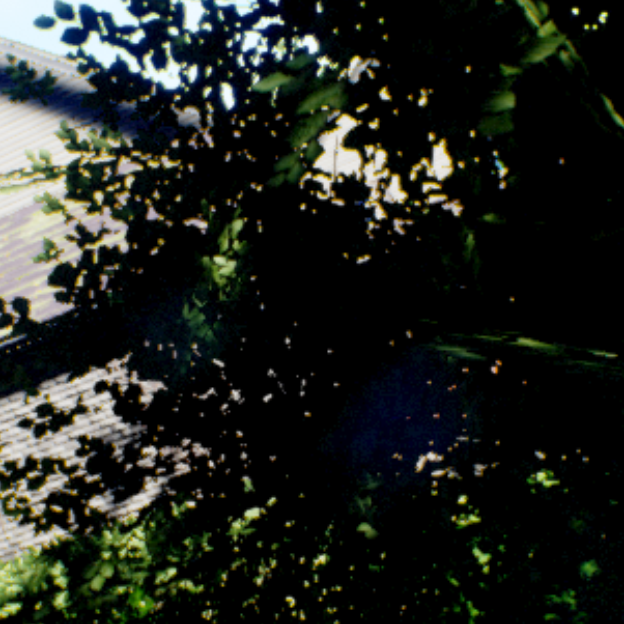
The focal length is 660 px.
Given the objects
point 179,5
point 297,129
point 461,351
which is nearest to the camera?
point 461,351

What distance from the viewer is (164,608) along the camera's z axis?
19.1ft

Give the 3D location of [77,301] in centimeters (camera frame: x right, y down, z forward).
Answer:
(-73, -2, 203)

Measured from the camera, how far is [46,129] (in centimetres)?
1684

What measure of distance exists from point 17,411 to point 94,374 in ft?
4.29

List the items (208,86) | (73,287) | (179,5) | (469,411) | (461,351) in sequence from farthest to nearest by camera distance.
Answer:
(208,86) → (73,287) → (179,5) → (469,411) → (461,351)

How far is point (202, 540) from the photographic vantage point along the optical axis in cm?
828

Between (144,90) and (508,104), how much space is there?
1.19 m

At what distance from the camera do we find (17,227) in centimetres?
1150

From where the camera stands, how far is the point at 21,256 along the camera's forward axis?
10.6 m

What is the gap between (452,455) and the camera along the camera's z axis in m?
2.25

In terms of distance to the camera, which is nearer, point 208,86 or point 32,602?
point 32,602

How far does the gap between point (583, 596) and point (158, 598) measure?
6.97m

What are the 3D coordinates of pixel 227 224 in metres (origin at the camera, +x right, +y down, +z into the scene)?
(-0.25, -0.25, 1.97)

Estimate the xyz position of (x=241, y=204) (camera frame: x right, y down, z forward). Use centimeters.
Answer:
(-22, -32, 206)

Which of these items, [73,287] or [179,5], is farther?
[73,287]

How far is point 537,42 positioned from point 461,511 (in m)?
1.67

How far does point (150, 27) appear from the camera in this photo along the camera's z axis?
7.02 ft

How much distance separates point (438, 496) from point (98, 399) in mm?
8479

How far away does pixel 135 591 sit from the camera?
6.18 m

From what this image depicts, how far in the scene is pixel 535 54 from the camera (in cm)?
132

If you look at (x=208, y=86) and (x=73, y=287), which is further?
(x=208, y=86)

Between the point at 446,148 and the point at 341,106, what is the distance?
25 centimetres
